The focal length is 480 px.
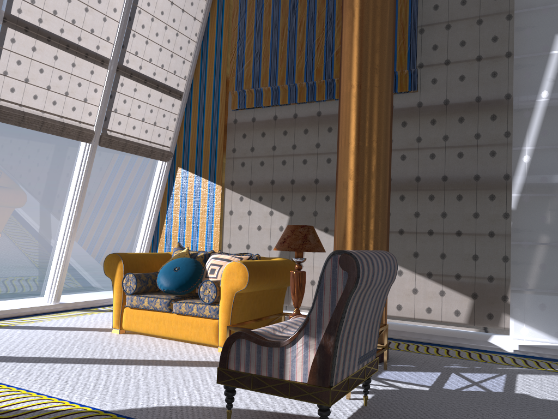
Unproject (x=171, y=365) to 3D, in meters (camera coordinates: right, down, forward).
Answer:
(-0.93, 1.18, 3.79)

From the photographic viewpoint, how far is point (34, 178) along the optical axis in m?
26.7

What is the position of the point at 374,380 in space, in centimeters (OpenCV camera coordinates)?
(63, 124, 361)

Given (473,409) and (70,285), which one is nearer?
(473,409)

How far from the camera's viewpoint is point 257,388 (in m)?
2.52

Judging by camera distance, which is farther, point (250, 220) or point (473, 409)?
point (250, 220)

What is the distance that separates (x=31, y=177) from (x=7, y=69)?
24388 millimetres

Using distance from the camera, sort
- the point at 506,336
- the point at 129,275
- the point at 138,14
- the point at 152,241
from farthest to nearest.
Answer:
the point at 152,241, the point at 138,14, the point at 506,336, the point at 129,275

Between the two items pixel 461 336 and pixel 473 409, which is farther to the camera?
pixel 461 336

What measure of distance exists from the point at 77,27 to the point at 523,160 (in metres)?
5.19

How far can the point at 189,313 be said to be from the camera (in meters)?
4.50

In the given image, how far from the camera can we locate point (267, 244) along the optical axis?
6641mm

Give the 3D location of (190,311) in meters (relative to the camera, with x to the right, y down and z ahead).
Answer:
(-0.92, 0.90, 4.49)

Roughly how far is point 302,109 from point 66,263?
12.1ft

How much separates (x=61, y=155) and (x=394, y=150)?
26321mm

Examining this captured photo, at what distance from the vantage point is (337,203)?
4.37m

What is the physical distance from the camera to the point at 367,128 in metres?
4.22

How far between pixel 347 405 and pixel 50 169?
2824cm

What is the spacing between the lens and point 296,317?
324 cm

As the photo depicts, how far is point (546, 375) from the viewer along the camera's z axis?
397 centimetres

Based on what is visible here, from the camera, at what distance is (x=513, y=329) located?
5.07 m

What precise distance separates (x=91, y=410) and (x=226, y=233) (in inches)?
168

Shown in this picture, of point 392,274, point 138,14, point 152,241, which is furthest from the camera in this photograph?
point 152,241
